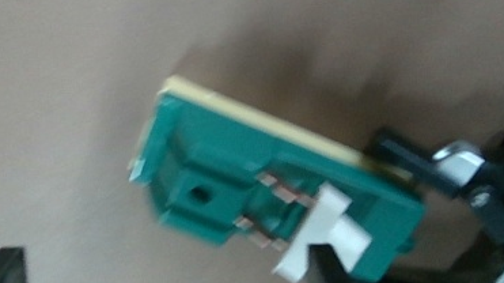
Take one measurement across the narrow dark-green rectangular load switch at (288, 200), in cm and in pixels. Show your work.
Actual size ≈ 11.9 cm
Edge pixels: (141, 139), (407, 250)
Apparent size = √((407 - 141)² + (250 - 139)²) = 288 px
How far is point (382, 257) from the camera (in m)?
0.215
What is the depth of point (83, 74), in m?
0.238
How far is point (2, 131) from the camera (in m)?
0.253
